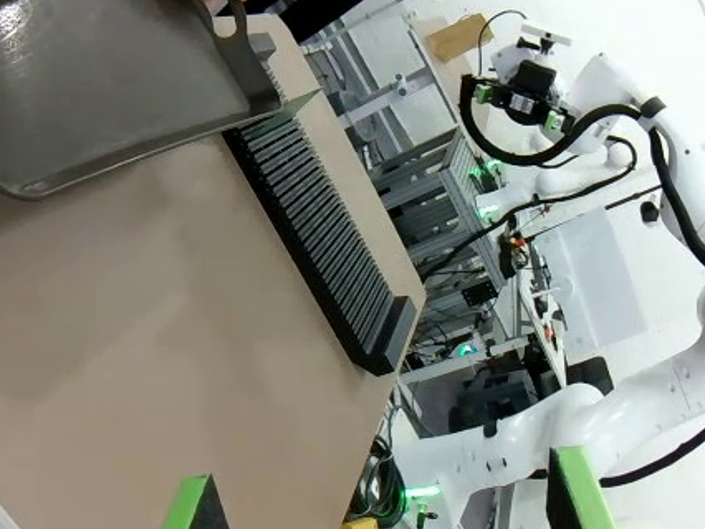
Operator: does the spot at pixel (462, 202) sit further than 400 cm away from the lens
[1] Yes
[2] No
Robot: [2]
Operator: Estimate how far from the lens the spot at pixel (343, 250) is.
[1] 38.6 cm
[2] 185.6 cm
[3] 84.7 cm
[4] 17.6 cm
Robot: [3]
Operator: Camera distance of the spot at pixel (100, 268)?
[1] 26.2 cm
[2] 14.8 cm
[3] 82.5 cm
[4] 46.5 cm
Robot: [4]
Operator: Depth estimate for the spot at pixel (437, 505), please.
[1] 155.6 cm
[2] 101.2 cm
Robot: [2]
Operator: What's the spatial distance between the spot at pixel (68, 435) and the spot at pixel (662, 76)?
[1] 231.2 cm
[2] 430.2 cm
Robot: [2]
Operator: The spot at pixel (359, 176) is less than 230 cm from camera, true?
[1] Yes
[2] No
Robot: [1]
